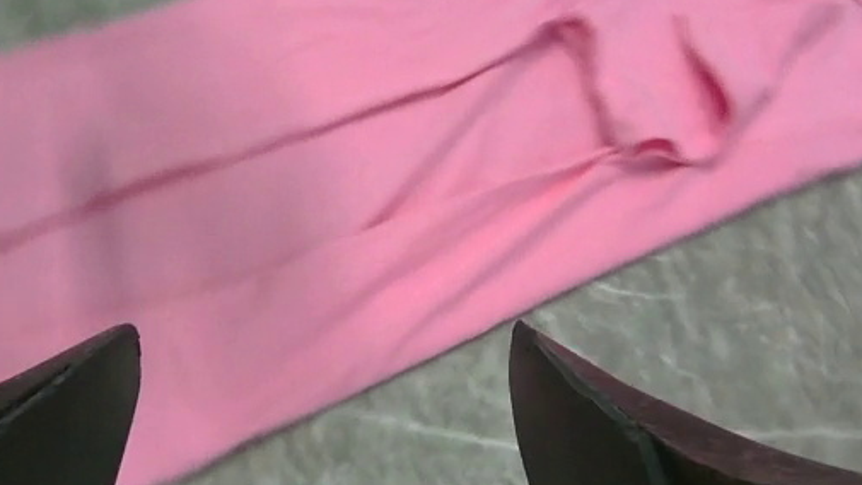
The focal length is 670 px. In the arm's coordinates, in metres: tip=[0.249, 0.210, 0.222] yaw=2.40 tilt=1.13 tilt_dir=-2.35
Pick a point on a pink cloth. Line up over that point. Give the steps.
Pink cloth: pixel (325, 168)
Where the gripper would land: (305, 397)
Offset right in the image ≈ 0.010 m
Offset up in the image ≈ 0.131 m
Image right, in the arm's axes = (cos(yaw), sin(yaw)) = (cos(2.40), sin(2.40)) = (-0.737, 0.675)
Image up, in the arm's axes = (-sin(yaw), cos(yaw)) = (-0.675, -0.737)
Move = offset right × image right + offset up × image up = 0.010 × (-0.737, 0.675) + 0.131 × (-0.675, -0.737) = (-0.096, -0.090) m
Goal = tip + move = (0.249, 0.210) + (-0.096, -0.090) = (0.153, 0.120) m
Length of the move = √((-0.096)² + (-0.090)²) = 0.132 m
Lined up before moving (within 0.02 m)? 0.132 ≥ 0.02, so no
